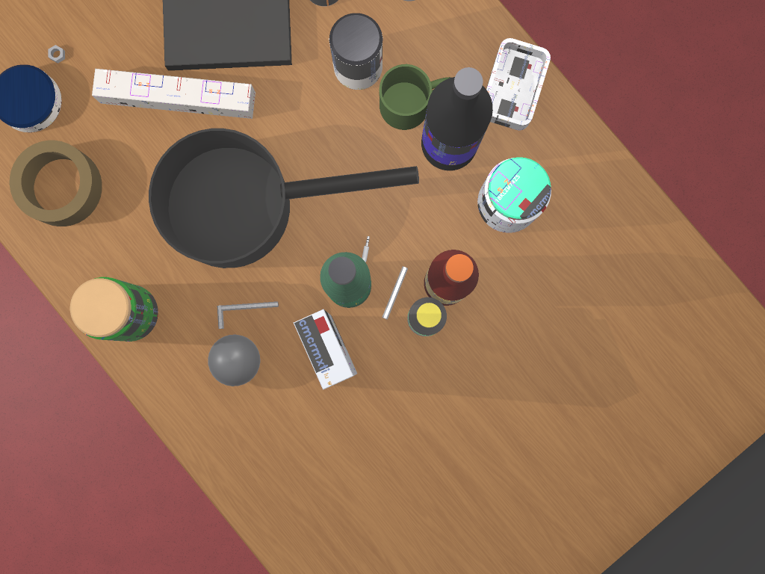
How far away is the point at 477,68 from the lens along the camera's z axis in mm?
1360

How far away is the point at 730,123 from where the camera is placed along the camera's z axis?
7.092 feet

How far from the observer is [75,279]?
1.34m

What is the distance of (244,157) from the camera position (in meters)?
1.35

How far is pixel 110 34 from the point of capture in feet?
4.47

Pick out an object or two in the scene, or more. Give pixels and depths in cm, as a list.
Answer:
- box (325, 348): 114.8 cm

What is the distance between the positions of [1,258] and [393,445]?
1.19 metres

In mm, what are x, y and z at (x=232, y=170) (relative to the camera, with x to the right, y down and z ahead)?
(-200, -155, 1346)

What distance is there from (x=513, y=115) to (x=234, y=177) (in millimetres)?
384

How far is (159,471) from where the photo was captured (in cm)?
211.0

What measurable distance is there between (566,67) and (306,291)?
1081mm

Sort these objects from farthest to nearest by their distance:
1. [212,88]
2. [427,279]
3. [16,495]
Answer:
1. [16,495]
2. [212,88]
3. [427,279]

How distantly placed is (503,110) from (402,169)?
207 mm

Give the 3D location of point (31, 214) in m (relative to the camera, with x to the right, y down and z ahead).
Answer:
(-0.452, -0.093, 1.297)

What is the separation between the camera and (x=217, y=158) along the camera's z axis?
1.35 m

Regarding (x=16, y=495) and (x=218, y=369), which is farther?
(x=16, y=495)

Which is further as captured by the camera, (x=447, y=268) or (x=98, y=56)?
(x=98, y=56)

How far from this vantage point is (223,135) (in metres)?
1.28
